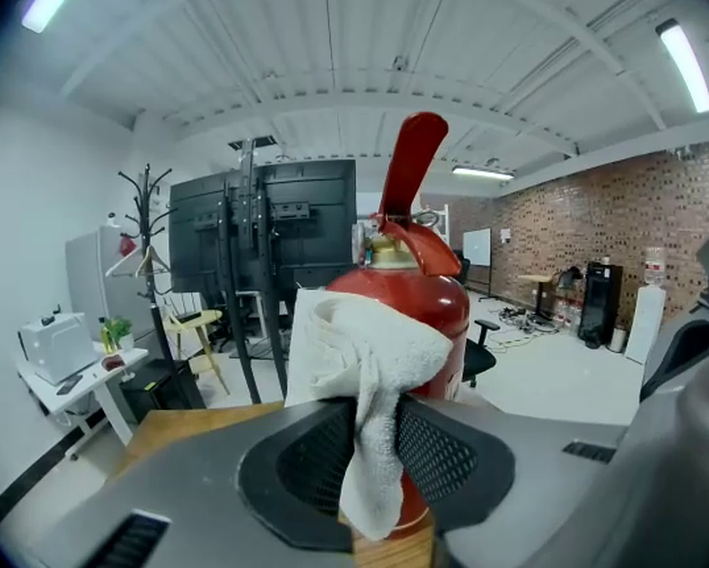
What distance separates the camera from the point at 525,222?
2.98m

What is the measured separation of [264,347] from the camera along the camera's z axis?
1152 mm

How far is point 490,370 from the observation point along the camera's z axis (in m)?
1.60

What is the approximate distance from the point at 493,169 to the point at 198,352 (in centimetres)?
512.8

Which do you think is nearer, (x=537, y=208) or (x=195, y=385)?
(x=195, y=385)

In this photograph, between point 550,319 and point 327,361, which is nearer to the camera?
point 327,361

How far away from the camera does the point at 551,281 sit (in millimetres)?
2361

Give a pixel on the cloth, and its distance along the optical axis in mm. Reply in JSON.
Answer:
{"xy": [359, 356], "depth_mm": 91}

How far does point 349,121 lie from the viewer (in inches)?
87.80

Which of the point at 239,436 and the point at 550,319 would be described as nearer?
the point at 239,436

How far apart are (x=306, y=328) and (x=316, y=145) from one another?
3553 mm

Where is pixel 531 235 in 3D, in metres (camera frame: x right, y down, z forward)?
(3.277, -0.945, 2.851)

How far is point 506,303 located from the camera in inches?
136.11

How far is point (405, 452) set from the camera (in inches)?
3.22

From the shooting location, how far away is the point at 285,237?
3.340ft

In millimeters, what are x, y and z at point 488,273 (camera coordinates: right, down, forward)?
(3114, -266, 4059)

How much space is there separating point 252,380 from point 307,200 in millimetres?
1006

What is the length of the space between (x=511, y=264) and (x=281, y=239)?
437.5 centimetres
